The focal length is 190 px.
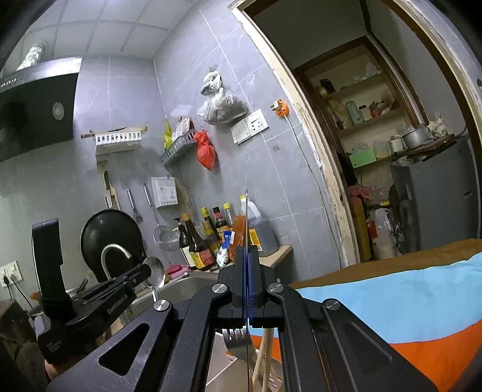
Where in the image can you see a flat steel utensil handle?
(246, 211)

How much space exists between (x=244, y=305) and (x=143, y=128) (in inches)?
39.54

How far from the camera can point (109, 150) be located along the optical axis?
72.7 cm

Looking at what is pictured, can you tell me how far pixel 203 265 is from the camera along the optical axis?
769 mm

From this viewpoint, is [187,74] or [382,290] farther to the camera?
[187,74]

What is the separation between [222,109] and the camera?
0.66 meters

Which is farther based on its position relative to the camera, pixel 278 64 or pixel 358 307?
pixel 278 64

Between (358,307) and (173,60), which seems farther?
(173,60)

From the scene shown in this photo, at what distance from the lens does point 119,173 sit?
0.79 m

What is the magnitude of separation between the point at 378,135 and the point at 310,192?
146.4 centimetres

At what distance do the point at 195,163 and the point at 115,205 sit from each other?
48.0cm

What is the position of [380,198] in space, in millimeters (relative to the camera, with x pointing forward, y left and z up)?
(1382, -1293, 50)

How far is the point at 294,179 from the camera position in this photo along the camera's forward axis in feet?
2.16

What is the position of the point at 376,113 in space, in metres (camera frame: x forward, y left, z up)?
(1.276, -1.296, 0.874)

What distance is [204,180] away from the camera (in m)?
0.96

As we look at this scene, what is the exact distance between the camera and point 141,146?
913 millimetres

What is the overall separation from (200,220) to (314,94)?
164.8 centimetres

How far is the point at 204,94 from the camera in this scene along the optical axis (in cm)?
70.3
